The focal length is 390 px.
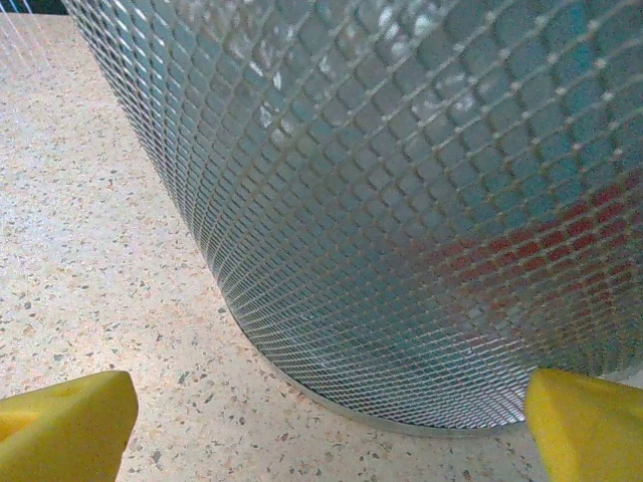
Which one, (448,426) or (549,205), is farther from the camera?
(448,426)

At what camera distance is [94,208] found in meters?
0.25

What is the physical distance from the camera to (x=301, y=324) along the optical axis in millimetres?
112

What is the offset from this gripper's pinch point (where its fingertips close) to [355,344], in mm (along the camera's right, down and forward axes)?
(7, -7, 15)

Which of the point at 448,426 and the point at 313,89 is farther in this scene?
the point at 448,426

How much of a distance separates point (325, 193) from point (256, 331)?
3.53 inches

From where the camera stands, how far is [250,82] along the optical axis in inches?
2.40

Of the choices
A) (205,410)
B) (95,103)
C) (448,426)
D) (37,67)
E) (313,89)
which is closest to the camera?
(313,89)

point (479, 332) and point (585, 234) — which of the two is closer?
point (585, 234)

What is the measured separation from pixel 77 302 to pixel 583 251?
21.9 cm

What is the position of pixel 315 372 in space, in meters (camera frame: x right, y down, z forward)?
(-0.002, 0.044, 0.136)

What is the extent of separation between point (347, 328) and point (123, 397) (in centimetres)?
5.5

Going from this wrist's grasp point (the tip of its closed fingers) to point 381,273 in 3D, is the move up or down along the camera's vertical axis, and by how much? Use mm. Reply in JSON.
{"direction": "up", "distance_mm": 29}

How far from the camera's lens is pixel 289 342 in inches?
5.01

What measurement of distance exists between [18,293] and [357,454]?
0.628 ft

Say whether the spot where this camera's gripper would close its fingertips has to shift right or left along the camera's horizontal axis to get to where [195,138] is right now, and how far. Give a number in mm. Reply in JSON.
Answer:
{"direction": "left", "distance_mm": 26}

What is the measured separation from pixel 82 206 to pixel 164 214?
56mm

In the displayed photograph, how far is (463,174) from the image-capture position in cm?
6.1

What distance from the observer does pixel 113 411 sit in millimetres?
85

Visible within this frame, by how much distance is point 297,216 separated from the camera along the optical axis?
7.8cm

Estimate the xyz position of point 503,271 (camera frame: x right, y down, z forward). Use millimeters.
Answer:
(34, 5, 75)

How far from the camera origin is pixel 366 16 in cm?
4.9

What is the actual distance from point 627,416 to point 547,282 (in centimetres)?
2.6

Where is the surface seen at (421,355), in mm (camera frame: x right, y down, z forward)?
(26, 29, 103)

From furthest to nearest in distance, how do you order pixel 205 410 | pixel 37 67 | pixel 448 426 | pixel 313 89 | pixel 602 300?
pixel 37 67 → pixel 205 410 → pixel 448 426 → pixel 602 300 → pixel 313 89

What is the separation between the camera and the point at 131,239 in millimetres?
228

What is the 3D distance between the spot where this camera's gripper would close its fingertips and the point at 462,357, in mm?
35
